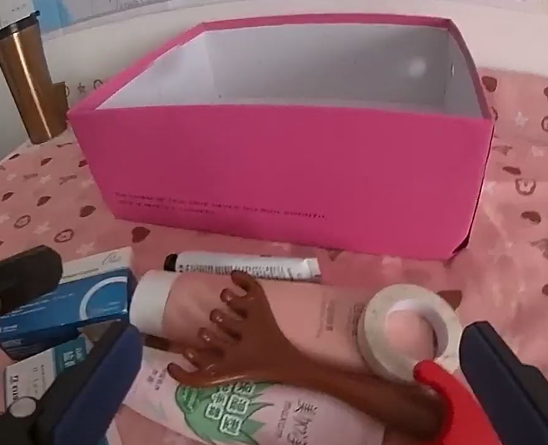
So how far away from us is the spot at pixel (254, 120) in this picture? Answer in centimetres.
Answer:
That's 20.7 centimeters.
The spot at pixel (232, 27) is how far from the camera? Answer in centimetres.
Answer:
Somewhere near 40.7 centimeters.
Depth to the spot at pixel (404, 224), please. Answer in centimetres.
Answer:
Approximately 22.4 centimeters.
